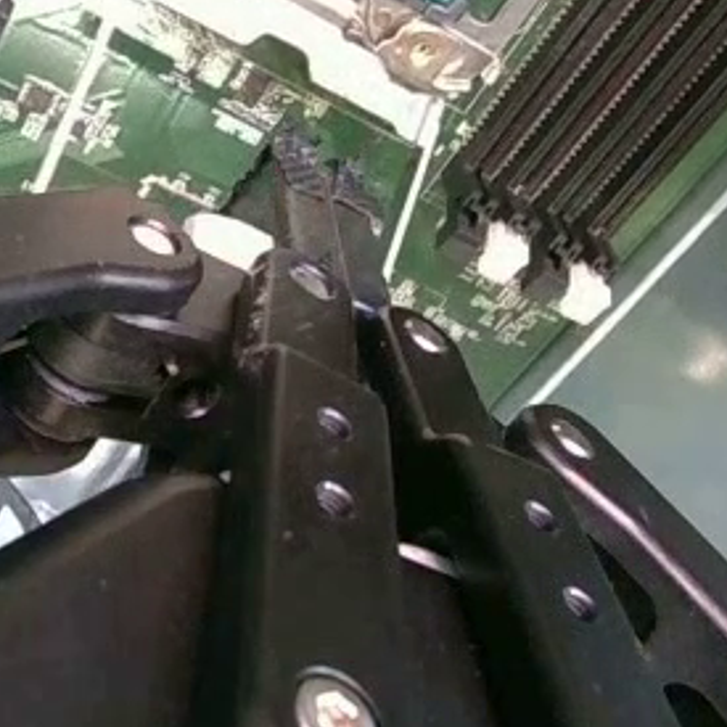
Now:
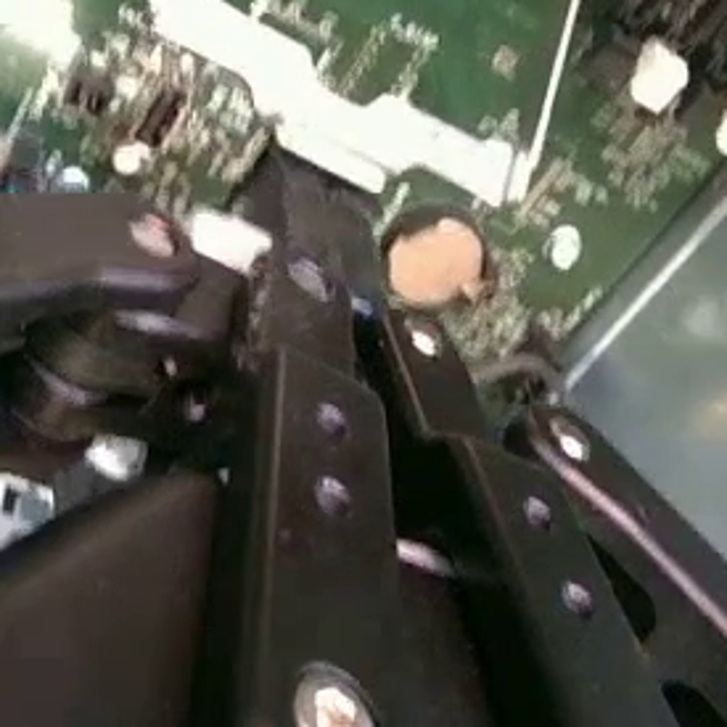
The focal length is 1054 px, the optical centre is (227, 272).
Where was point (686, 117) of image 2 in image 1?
[530, 289]
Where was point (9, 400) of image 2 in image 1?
on the gripper
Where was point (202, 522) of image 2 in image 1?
on the gripper
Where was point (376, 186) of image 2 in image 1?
hidden
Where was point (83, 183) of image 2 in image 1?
out of view
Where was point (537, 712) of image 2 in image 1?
on the gripper
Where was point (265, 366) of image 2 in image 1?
on the gripper
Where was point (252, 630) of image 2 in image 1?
on the gripper
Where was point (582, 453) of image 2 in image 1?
on the gripper
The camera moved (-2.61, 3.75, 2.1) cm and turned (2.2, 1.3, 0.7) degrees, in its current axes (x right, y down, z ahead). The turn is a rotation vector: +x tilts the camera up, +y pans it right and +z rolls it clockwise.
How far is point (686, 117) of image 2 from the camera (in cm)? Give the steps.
Same point in image 1: (530, 289)
Lens distortion: small
With the camera's turn undone = (530, 289) rotated by (-2.2, -1.3, -0.7) degrees = (505, 326)
Disparity in y = 326 - 117 = 209 px
Pixels from centre = 326 - 272 = 54 px
Depth = (focal length * move down - pixels from centre * move ahead) / disparity = (1054 * 3.75 - 54 * 2.1) / 209 = (3952.5 - 113.4) / 209 = 3839.1 / 209 = 18.4 cm
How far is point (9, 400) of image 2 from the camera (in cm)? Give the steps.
Same point in image 1: it moves with the camera, so can't triangulate
Depth ~ 10.9 cm
